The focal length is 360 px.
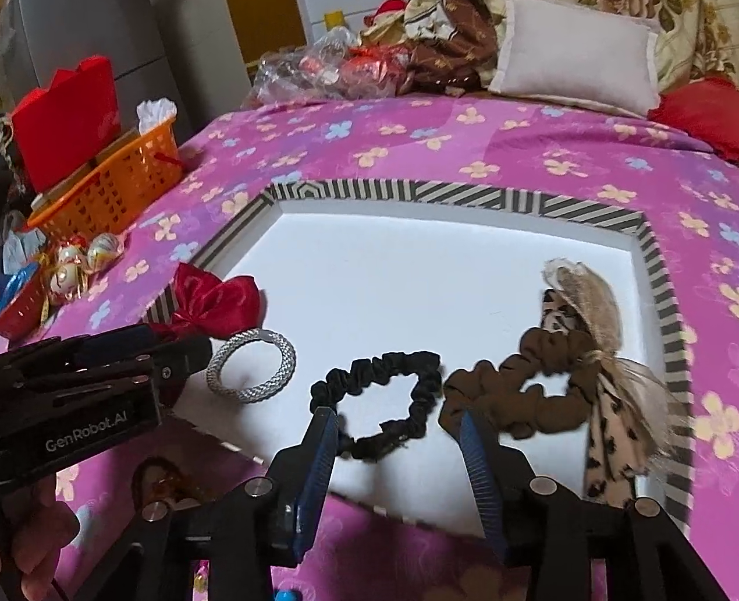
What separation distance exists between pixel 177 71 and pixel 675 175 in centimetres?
192.6

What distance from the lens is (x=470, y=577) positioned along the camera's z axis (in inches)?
4.39

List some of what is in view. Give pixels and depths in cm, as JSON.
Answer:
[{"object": "leopard-print brown scrunchie", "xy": [553, 379], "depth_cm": 16.8}, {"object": "black scrunchie", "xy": [384, 400], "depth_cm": 18.2}, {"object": "striped-rimmed white tray", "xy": [660, 286], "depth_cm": 15.9}]

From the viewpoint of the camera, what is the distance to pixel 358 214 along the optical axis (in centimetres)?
31.2

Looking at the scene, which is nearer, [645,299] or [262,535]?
[262,535]

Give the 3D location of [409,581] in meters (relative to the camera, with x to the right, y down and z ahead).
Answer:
(0.015, 0.117, 0.116)

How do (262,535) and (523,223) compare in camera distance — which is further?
(523,223)

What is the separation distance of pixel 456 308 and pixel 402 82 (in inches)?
30.88

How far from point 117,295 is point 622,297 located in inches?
18.63

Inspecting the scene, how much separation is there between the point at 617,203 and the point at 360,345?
0.900ft

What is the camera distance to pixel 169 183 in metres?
0.544

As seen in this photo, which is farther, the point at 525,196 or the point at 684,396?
the point at 525,196

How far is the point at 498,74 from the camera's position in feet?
2.262

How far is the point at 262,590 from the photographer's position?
0.149 ft

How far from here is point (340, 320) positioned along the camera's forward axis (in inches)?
9.06

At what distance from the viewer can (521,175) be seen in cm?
33.2

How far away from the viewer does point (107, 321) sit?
1.002ft

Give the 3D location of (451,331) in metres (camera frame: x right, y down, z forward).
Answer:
(0.048, 0.018, 0.205)
